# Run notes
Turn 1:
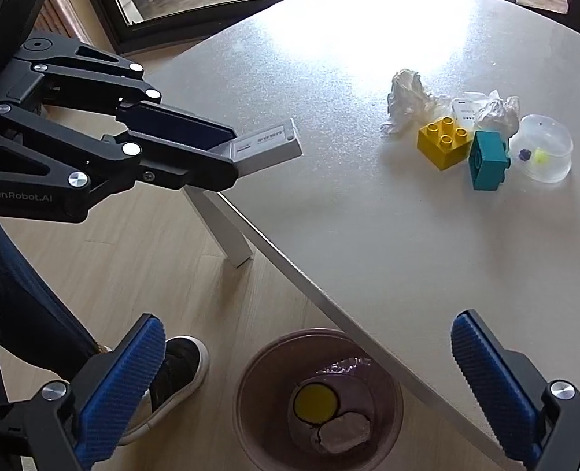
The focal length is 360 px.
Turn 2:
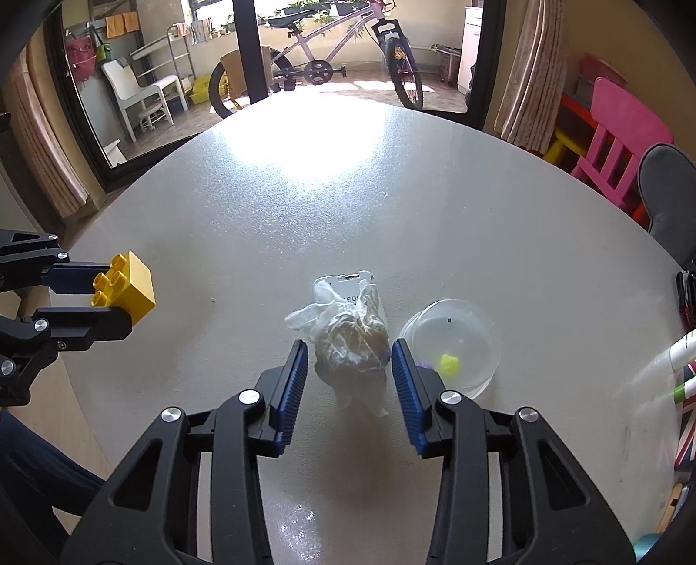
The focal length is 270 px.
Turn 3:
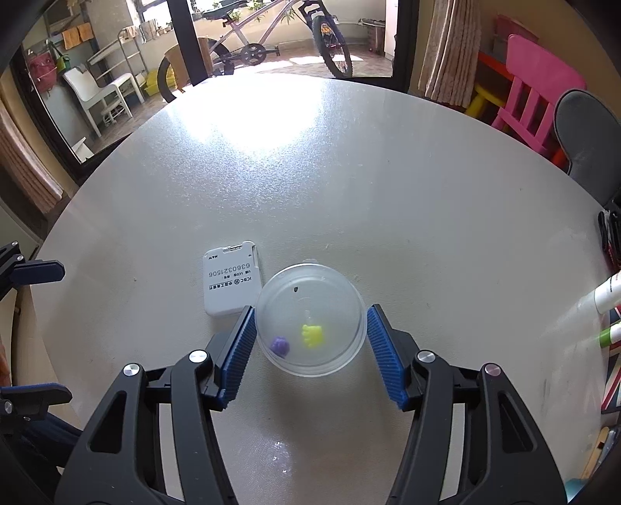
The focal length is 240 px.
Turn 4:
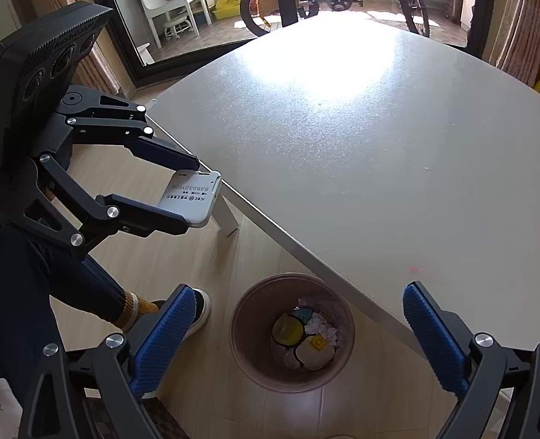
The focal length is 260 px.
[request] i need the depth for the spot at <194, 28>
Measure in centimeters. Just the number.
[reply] 188
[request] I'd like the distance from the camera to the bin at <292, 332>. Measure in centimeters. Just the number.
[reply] 56
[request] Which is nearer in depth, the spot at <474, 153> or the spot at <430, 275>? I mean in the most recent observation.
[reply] spot at <430, 275>
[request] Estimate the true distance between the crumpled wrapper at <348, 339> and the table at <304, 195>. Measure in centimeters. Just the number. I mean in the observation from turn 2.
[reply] 16
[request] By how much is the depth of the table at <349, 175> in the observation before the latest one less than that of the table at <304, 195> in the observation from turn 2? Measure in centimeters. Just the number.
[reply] 4
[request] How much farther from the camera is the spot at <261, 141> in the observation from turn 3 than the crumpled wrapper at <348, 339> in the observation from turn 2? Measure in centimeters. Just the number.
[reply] 11
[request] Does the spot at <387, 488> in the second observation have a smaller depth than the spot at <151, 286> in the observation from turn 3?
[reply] Yep.
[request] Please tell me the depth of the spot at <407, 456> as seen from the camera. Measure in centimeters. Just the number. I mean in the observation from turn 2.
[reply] 11
